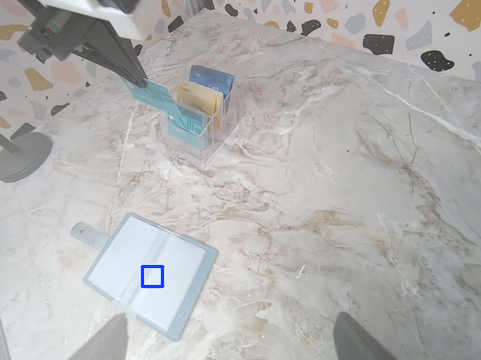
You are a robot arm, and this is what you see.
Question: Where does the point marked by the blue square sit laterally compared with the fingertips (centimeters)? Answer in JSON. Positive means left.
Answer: {"left_cm": 9.9}

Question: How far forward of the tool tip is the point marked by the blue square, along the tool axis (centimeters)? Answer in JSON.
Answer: {"answer_cm": 15.0}

